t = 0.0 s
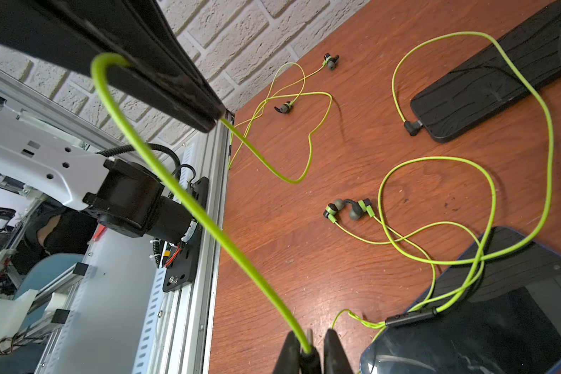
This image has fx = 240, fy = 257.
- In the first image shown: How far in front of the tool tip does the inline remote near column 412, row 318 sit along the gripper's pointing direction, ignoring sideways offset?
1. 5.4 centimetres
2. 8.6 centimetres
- 1.
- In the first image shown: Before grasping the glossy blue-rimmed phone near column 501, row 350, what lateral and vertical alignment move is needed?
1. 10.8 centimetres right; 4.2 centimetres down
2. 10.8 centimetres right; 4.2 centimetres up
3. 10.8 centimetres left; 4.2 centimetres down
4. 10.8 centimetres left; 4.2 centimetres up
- 1.
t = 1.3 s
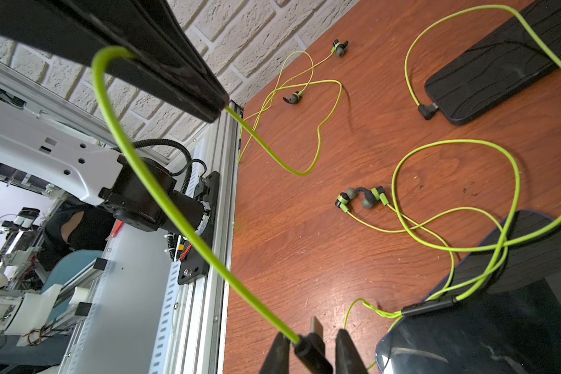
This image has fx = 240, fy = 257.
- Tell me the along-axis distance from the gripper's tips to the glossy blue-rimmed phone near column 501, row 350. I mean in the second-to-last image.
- 2.8 centimetres
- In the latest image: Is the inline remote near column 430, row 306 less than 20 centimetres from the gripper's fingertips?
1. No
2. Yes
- 2.
